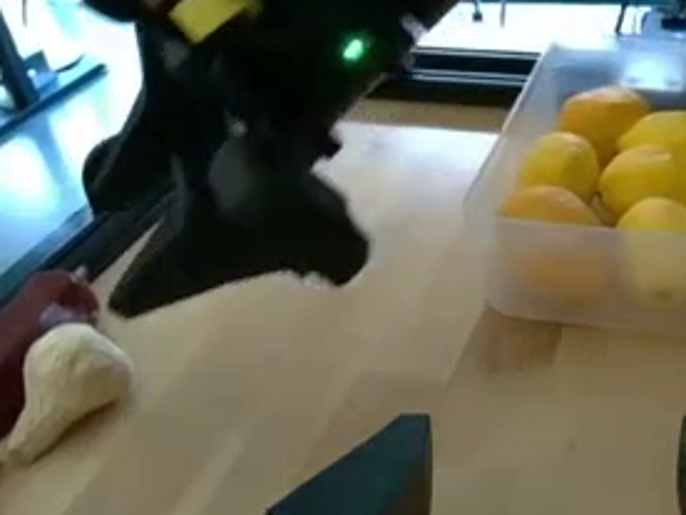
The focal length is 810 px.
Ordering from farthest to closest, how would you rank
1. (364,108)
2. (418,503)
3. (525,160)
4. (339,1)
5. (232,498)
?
(364,108)
(525,160)
(232,498)
(339,1)
(418,503)

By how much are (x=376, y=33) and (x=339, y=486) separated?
247mm

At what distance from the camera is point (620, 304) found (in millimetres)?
398

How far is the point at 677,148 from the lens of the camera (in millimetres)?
466

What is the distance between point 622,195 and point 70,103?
9.770 feet

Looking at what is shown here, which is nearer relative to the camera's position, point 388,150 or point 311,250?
point 311,250

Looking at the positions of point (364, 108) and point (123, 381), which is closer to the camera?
point (123, 381)

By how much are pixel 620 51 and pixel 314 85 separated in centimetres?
34.3

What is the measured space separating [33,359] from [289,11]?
0.703 feet

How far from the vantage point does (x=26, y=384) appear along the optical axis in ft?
1.34

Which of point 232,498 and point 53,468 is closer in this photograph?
point 232,498

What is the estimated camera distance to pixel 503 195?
0.45m

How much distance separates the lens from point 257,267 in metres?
0.32

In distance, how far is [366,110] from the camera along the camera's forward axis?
0.67 m

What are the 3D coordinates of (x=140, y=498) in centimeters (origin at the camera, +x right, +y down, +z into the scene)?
(-8.8, 10.8, 37.3)

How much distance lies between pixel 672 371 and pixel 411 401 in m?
0.13

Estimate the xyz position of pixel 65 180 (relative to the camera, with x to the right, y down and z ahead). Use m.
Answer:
(-0.821, -0.229, 2.649)

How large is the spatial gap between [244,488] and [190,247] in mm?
121

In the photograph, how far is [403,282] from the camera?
18.64 inches

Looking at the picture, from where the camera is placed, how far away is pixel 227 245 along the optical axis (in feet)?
1.01

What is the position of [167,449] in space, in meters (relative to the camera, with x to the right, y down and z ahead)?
(-0.081, 0.091, 0.395)

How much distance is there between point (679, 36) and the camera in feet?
1.96

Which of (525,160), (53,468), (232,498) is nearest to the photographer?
(232,498)
